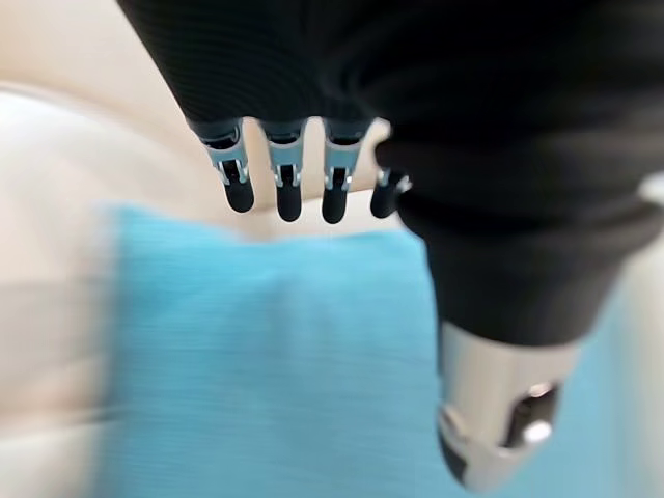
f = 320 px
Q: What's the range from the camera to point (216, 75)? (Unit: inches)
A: 3.2 in
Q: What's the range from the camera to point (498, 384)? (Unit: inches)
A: 2.5 in
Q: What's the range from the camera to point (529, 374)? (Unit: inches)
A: 2.4 in
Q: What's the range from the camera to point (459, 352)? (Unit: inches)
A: 2.6 in
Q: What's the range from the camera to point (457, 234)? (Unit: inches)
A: 2.5 in
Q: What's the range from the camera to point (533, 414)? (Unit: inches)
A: 2.6 in
